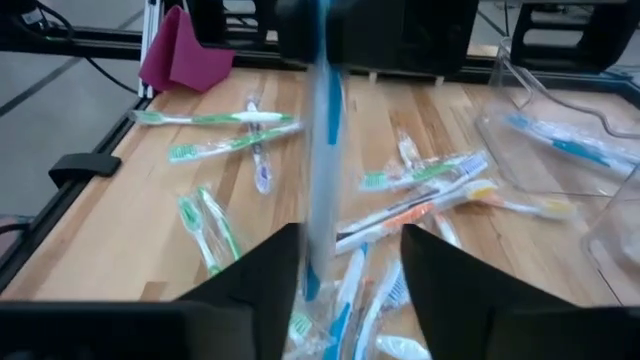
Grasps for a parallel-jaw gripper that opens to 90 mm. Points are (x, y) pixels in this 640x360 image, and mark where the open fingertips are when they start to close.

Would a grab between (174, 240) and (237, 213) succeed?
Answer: Yes

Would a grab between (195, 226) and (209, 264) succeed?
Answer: No

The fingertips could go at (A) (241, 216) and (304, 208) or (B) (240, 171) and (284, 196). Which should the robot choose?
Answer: B

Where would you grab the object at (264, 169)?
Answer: [[245, 174], [281, 173]]

